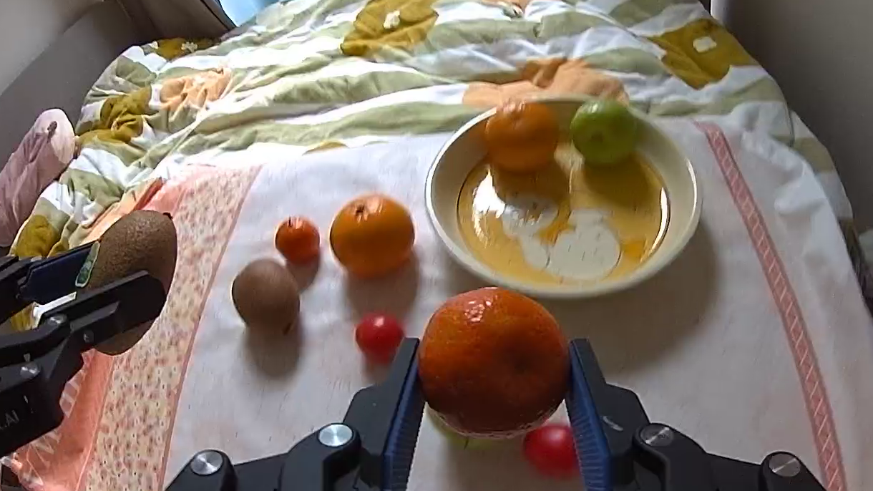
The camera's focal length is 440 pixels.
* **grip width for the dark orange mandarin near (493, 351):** 3.6 cm
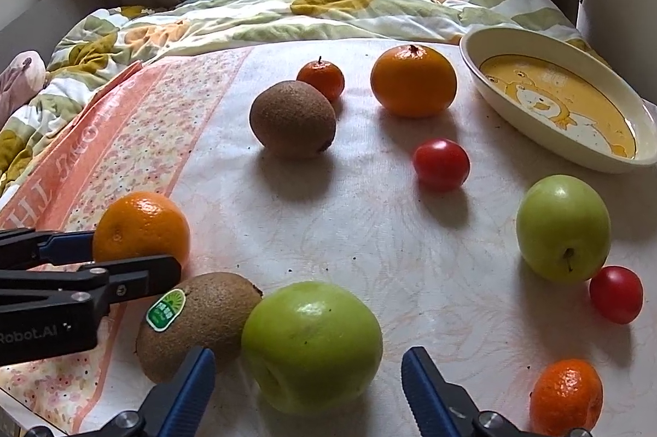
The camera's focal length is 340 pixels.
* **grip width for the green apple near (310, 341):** 4.9 cm
